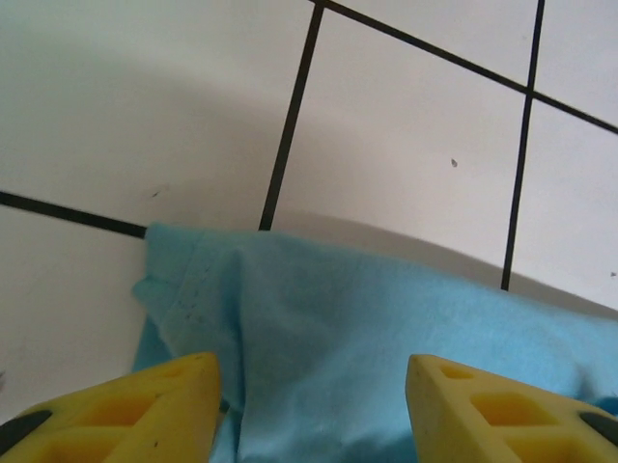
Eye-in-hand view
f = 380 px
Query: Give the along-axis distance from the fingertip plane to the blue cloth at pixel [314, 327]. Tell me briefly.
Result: Approx. 25 mm.
